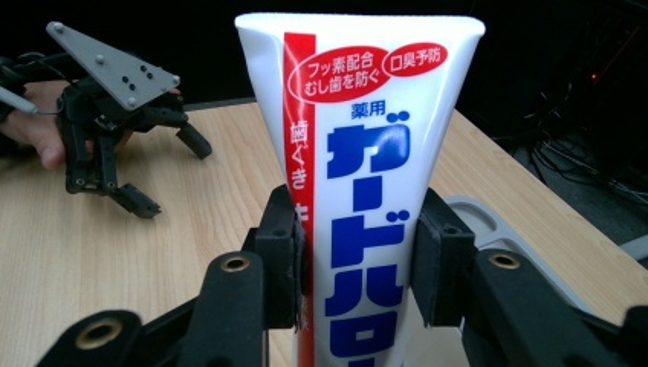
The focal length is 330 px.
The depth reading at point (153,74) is 28.1 cm.
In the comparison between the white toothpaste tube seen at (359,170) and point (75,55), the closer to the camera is the white toothpaste tube seen at (359,170).
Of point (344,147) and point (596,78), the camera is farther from point (596,78).
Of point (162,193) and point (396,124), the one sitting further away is point (162,193).
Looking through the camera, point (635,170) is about 167.0 cm away.
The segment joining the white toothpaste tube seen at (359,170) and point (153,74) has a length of 27.2 cm.
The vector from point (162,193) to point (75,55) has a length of 14.9 cm.
